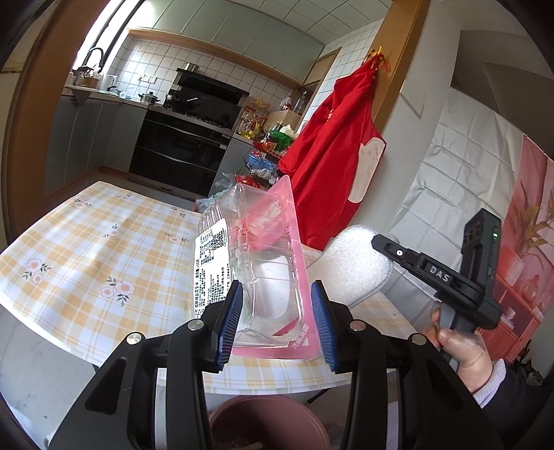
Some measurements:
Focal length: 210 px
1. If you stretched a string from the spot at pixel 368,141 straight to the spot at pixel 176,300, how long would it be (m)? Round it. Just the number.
0.82
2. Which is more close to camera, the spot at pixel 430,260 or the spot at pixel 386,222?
spot at pixel 430,260
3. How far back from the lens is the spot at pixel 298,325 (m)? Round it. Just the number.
0.12
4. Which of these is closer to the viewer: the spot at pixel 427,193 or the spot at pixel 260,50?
spot at pixel 427,193
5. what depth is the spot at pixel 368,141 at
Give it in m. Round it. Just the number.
0.73
